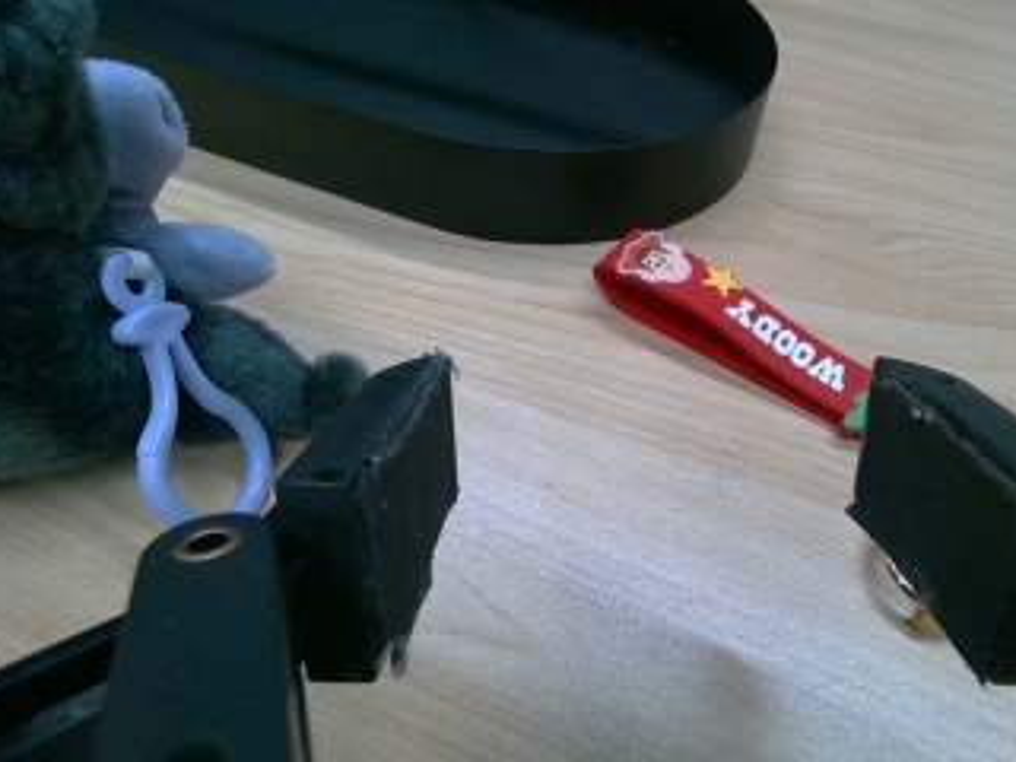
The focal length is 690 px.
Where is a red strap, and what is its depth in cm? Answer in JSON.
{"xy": [681, 293], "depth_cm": 16.7}
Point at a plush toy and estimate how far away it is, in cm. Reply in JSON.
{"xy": [58, 131], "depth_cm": 9.1}
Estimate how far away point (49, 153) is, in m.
0.09
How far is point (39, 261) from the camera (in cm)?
10.1
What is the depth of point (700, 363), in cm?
17.0
